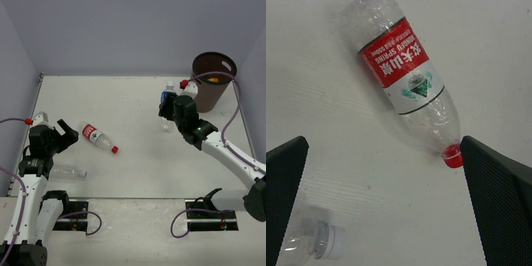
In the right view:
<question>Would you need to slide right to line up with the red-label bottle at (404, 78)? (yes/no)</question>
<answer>yes</answer>
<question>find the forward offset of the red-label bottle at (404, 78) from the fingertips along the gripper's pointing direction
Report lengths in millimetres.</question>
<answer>approx. 120 millimetres</answer>
